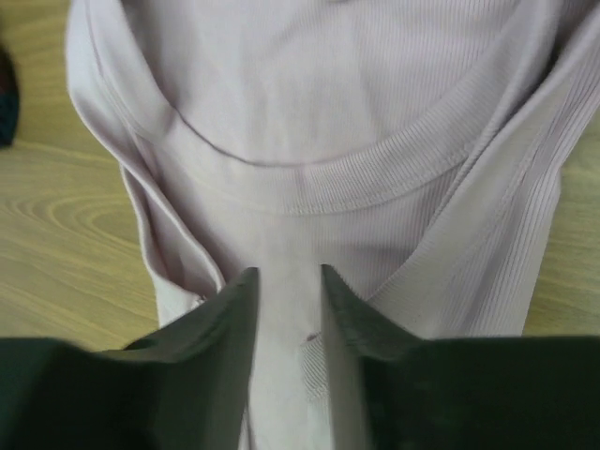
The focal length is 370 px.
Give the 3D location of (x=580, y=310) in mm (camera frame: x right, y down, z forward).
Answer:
(102, 31, 134)

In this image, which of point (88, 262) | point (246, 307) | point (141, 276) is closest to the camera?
point (246, 307)

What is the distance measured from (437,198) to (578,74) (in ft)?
0.197

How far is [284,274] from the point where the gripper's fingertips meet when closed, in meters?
0.050

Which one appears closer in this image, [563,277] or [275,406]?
[563,277]

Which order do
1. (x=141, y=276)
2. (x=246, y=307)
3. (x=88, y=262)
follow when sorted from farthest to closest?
(x=88, y=262)
(x=141, y=276)
(x=246, y=307)

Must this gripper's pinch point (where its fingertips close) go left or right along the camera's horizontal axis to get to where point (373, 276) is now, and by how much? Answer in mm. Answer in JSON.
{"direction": "right", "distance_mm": 38}

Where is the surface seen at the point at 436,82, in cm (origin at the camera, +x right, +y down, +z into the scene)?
(5.1, -5.6, 14.1)

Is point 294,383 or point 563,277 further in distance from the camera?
point 294,383

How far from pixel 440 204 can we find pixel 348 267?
52mm

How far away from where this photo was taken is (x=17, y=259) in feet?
1.188

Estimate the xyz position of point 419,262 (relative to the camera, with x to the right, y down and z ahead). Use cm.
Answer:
(4.9, 1.5, 15.3)

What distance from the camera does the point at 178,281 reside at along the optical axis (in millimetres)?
227

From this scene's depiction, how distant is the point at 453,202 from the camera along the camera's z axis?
14.6 cm

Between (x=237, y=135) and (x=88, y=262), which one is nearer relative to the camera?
(x=237, y=135)

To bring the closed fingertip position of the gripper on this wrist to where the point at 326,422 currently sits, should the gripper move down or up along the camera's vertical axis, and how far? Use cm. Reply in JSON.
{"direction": "down", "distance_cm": 9.0}

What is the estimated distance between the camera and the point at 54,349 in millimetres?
34

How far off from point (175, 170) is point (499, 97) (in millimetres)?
172

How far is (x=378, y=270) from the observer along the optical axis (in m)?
0.170

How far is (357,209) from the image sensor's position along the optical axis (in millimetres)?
169

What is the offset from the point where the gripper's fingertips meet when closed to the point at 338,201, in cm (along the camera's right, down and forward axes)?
(2.2, -3.2, 2.4)

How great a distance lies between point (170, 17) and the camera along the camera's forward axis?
0.201 metres

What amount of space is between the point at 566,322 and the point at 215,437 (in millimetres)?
133

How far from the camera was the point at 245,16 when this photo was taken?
178mm

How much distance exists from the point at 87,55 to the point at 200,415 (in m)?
0.205

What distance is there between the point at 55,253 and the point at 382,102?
0.310 meters

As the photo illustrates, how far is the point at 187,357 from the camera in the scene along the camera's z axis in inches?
2.41
